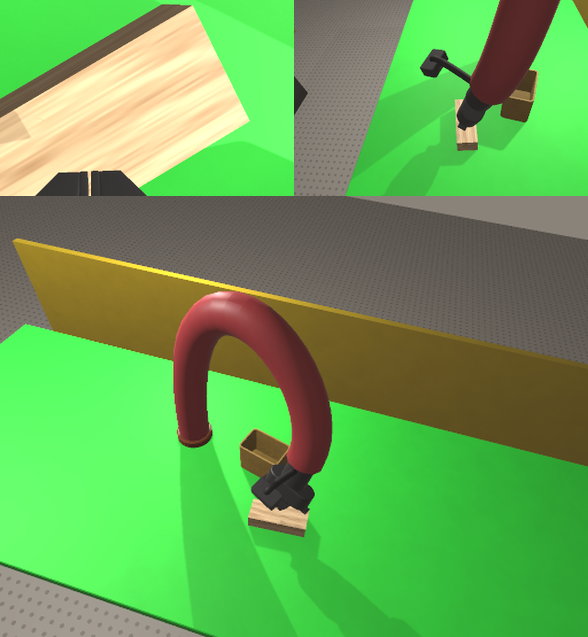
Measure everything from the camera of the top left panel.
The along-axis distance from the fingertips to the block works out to 2.3 centimeters.
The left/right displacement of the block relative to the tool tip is 1.0 centimeters to the left.
